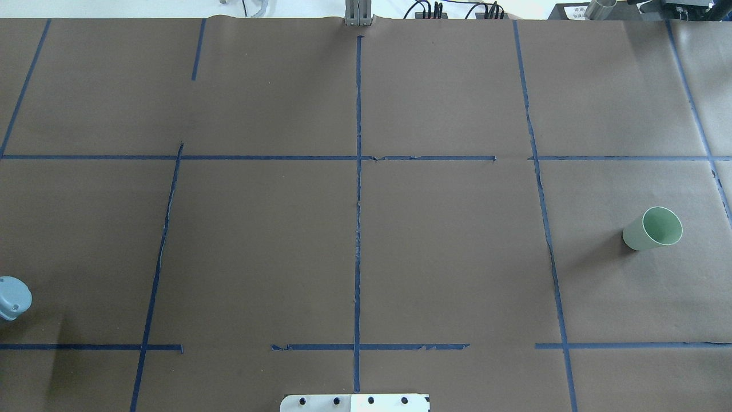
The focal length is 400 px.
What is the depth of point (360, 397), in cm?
70.7
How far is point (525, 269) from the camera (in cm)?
81.4
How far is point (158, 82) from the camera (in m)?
0.971
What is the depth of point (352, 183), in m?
0.871
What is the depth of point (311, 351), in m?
0.754
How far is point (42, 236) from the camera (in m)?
0.825
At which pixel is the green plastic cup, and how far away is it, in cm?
(657, 226), 80.6 cm
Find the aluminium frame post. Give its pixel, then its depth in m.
(357, 12), 0.992 m
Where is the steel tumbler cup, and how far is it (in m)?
(595, 11), 1.077 m
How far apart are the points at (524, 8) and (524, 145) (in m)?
0.523
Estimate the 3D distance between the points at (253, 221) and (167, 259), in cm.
18.5
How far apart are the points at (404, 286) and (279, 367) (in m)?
0.279
